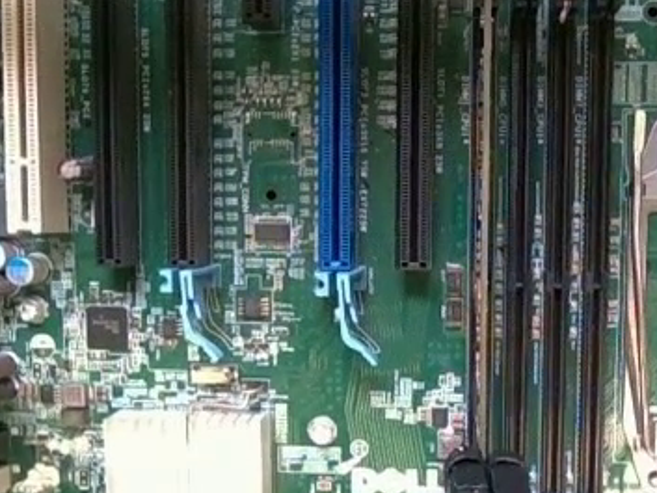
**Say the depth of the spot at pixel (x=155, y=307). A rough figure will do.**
21 cm

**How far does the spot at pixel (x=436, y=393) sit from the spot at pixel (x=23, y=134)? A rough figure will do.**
13 cm

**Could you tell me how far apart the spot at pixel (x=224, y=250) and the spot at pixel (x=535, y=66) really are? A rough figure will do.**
10 cm

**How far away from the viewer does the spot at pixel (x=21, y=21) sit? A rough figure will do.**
20 cm

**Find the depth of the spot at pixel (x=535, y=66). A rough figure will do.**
19 cm

